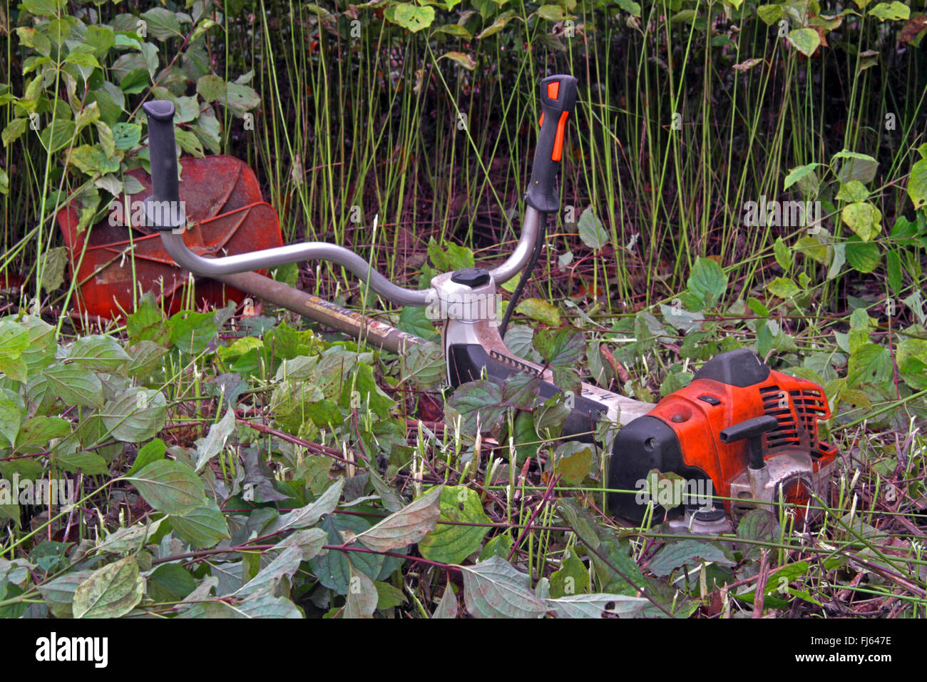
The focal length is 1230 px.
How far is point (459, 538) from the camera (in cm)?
141.7
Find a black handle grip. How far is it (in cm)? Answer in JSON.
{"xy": [550, 141], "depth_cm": 181.6}
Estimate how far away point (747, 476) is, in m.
1.575
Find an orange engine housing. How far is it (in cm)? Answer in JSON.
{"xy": [704, 424], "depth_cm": 155.4}
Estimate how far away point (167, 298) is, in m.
2.342
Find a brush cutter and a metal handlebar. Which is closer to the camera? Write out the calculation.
Brush cutter: pixel (677, 432), depth ≈ 153.9 cm
Metal handlebar: pixel (324, 250), depth ≈ 177.3 cm
Depths: 153.9 < 177.3
Closer to the camera: brush cutter
